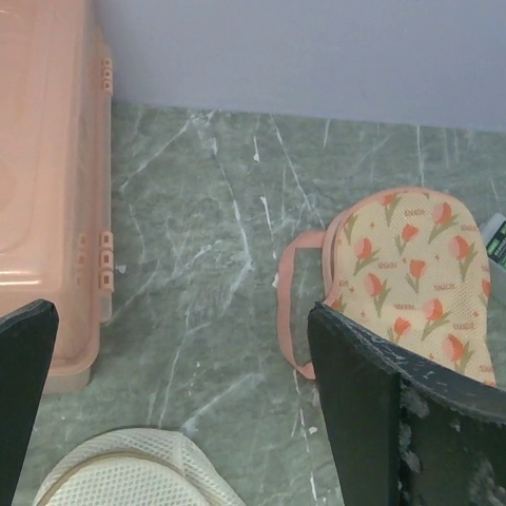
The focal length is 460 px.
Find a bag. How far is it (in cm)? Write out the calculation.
Location: (403, 248)
Edge pixels: (276, 286), (489, 286)
Size in the image = 489 - 276 = 213 px
Actual size: about 23.2 cm
Distance from the camera = focal length * actual size / size in the image = 460 * 23.2 / 213 = 50.1 cm
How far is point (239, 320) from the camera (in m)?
0.491
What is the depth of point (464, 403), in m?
0.069
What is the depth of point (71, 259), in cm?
28.1
